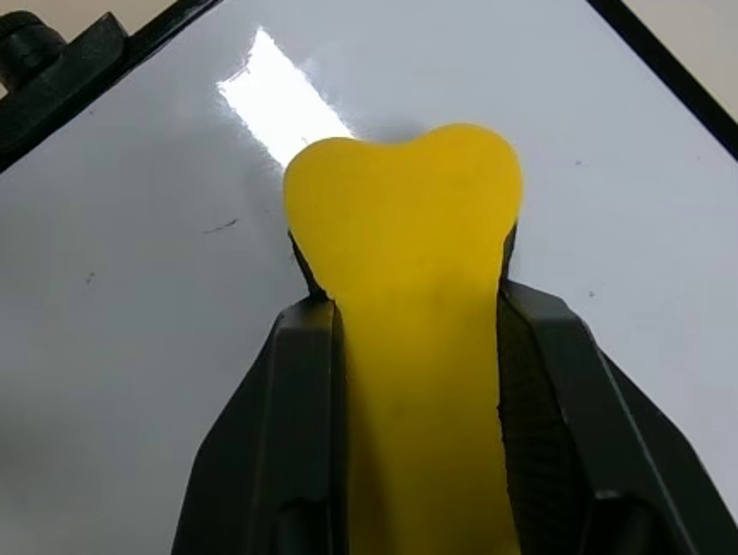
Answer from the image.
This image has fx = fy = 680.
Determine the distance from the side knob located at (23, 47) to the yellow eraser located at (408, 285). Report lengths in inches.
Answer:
About 2.7 inches
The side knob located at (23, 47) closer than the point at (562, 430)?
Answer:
No
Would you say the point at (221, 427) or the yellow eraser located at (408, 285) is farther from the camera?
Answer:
The yellow eraser located at (408, 285)
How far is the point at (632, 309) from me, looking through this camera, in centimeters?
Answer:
About 11.2 centimeters
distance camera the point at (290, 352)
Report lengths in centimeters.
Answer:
About 7.9 centimeters
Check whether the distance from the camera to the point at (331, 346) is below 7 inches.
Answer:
Yes
